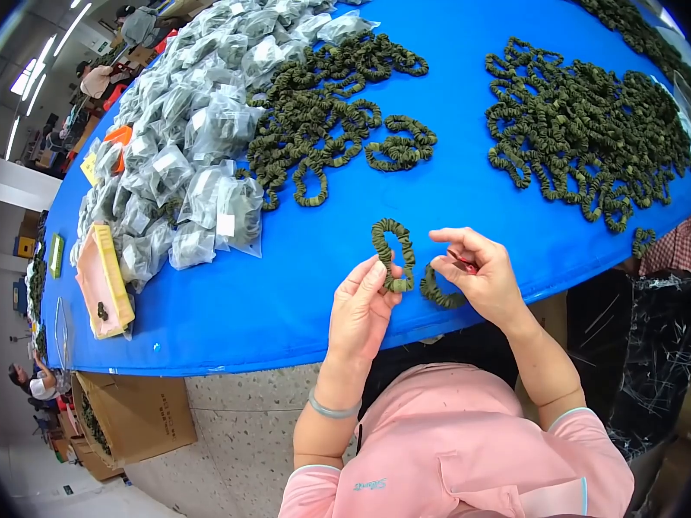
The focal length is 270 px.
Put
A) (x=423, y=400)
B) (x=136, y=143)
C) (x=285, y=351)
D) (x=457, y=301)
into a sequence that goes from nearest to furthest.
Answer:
(x=457, y=301)
(x=423, y=400)
(x=285, y=351)
(x=136, y=143)

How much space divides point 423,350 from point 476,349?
113 millimetres

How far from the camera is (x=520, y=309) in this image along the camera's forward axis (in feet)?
0.756

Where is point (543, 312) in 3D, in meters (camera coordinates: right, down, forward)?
(0.598, 0.159, 0.622)

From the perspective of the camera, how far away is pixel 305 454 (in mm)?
311

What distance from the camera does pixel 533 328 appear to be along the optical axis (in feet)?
0.760

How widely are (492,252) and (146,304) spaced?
2.286 feet

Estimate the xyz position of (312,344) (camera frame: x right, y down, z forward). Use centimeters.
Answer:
(-4.8, 12.5, 37.4)

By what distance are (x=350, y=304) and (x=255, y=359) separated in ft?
0.749

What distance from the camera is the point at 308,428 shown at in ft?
1.025

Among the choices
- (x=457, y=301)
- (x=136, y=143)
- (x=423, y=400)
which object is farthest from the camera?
(x=136, y=143)

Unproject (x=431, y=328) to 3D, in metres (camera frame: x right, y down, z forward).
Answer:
(0.116, 0.093, 0.335)

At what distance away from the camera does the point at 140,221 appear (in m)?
0.447

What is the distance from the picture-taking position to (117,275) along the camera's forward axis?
421 mm

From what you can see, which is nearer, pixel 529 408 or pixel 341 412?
pixel 341 412

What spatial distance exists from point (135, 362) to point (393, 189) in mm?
767

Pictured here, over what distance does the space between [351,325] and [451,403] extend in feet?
0.676

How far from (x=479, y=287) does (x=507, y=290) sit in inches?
1.22

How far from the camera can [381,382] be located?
1.568 ft

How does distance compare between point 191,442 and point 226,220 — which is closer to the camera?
point 226,220

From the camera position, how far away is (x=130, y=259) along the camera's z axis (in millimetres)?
433

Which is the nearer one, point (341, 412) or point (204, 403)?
point (341, 412)

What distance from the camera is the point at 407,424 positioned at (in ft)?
0.939
